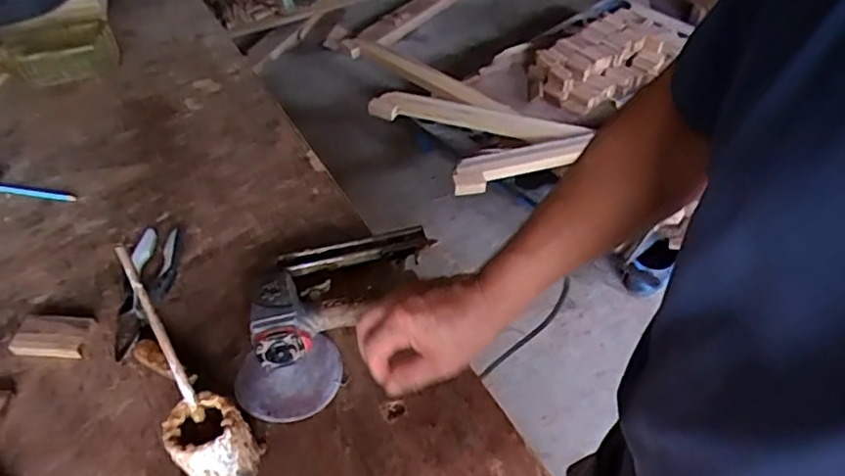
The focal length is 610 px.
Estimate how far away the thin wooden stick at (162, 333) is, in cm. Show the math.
Endpoints: (117, 244), (200, 420)
True size ≈ 16.8 cm
Size in pixels = √((200 - 117)² + (420 - 244)²) = 195 px
Distance = focal length × true size / size in pixels = 610 × 16.8 / 195 = 52.6 cm
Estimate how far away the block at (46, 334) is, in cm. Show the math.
Endpoints: (8, 348), (96, 322)
True size ≈ 10.7 cm
Size in pixels = √((96 - 8)² + (348 - 322)²) = 92 px
Distance = focal length × true size / size in pixels = 610 × 10.7 / 92 = 70.9 cm
